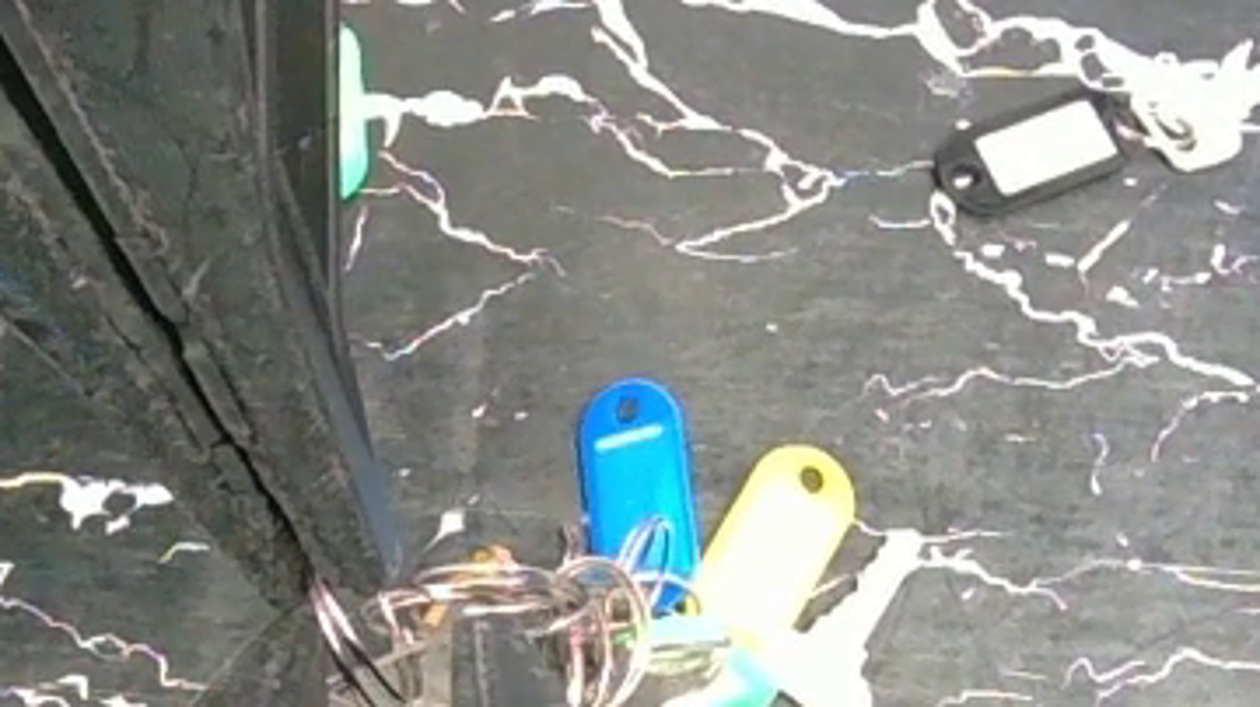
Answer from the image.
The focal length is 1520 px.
### Suppose the frame gets spun around a half turn. Would the key at column 1195, row 99 then be to the right or left of the yellow tag at column 782, row 533?
Left

### Would pushing the blue tag at column 638, row 481 to the right, as seen from the camera, move it toward the key at column 1195, row 99?
Yes

### Scrolling through this picture from its upper end, which of the key at column 1195, row 99 or the yellow tag at column 782, row 533 do you come across first?
The key

